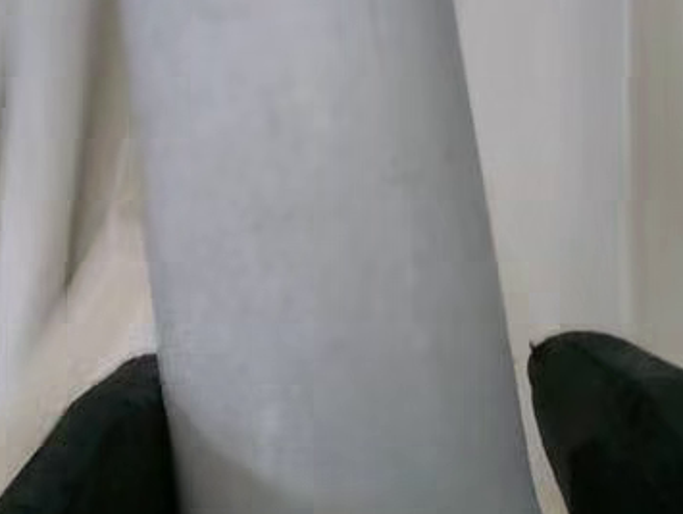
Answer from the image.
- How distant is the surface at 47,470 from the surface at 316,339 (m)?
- ~0.026 meters
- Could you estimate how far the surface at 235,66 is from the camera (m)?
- ~0.077 meters
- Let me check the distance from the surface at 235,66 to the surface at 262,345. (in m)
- ~0.027 meters
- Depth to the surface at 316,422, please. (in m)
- ~0.071 meters
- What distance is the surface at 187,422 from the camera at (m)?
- ~0.076 meters
